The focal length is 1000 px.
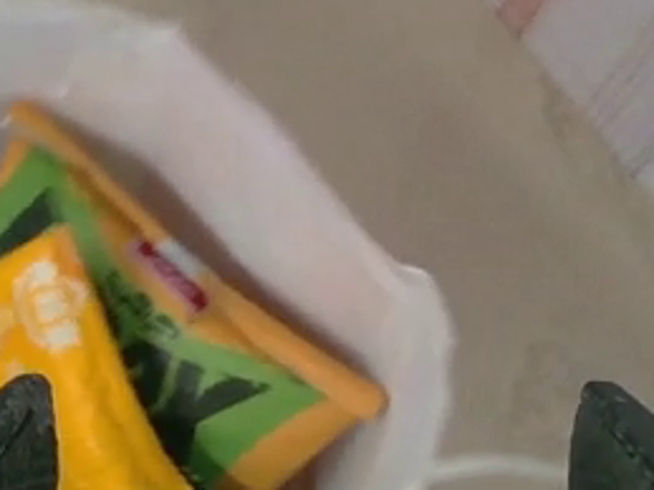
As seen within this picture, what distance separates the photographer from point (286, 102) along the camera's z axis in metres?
0.634

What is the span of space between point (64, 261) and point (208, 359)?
63 millimetres

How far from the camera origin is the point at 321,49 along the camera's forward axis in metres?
0.663

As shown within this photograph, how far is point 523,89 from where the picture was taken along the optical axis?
2.269 ft

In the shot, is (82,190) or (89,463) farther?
(82,190)

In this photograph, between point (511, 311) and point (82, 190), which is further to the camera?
point (511, 311)

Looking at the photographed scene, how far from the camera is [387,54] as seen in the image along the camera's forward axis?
0.675 m

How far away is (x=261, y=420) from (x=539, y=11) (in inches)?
17.77

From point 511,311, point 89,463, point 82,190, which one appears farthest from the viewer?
point 511,311

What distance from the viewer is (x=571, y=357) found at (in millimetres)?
597

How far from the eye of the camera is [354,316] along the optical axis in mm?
327

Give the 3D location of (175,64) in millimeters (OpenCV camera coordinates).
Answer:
(-50, -59, 321)

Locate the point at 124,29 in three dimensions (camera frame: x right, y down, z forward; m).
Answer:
(-0.066, -0.071, 0.318)

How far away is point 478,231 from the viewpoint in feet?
2.045

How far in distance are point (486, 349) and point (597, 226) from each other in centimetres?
12.8

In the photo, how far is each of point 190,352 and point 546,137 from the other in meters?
0.412

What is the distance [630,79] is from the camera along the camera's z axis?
64.7 cm

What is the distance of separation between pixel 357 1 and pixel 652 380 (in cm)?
31.5

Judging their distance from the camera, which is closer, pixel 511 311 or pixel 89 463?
pixel 89 463

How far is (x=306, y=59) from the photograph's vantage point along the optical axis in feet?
2.154

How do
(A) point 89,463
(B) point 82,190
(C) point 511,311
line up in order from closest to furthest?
1. (A) point 89,463
2. (B) point 82,190
3. (C) point 511,311

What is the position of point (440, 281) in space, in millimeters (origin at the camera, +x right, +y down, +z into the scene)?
(67, 20, 599)

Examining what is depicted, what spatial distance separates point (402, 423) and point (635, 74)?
16.15 inches
